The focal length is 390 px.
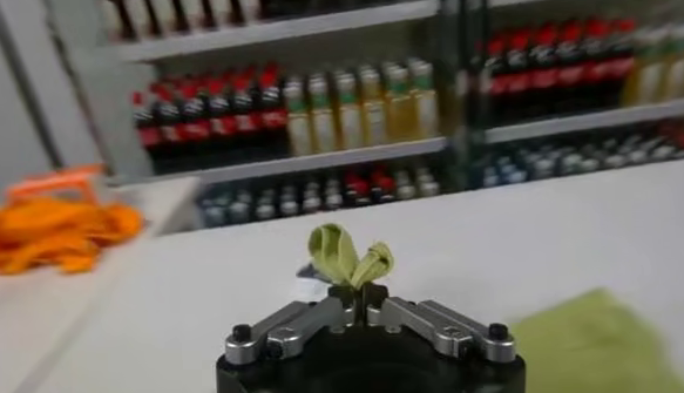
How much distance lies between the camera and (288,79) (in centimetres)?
118.4

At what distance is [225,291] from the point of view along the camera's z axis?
1.543 ft

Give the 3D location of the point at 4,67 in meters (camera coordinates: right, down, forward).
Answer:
(-1.343, -0.512, 1.495)

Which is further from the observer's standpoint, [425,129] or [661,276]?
[425,129]

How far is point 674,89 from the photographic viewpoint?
1.105 m

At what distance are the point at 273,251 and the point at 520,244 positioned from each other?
32.0 centimetres

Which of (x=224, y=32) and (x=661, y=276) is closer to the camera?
(x=661, y=276)

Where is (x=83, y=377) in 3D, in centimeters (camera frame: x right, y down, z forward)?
(-25.5, 17.8, 37.3)

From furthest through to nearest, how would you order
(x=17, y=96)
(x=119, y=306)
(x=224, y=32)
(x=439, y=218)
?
(x=17, y=96)
(x=224, y=32)
(x=439, y=218)
(x=119, y=306)

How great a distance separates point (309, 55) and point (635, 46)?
951 millimetres

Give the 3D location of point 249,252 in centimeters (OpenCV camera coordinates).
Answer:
(-13.0, 7.9, 54.1)

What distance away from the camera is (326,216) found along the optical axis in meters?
0.607

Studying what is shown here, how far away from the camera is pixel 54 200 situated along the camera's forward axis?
65.0 centimetres

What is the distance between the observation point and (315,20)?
96.8 cm

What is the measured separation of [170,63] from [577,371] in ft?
4.548

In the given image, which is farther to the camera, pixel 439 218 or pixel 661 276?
pixel 439 218

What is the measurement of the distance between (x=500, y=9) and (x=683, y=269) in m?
1.086

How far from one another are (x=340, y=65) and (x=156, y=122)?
623 mm

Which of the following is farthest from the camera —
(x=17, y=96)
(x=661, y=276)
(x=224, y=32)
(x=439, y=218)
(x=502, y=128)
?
(x=17, y=96)

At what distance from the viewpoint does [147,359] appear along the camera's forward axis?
0.384 metres

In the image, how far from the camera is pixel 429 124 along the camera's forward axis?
1100 millimetres

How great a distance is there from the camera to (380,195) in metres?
1.168

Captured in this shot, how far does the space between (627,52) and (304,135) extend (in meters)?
0.910
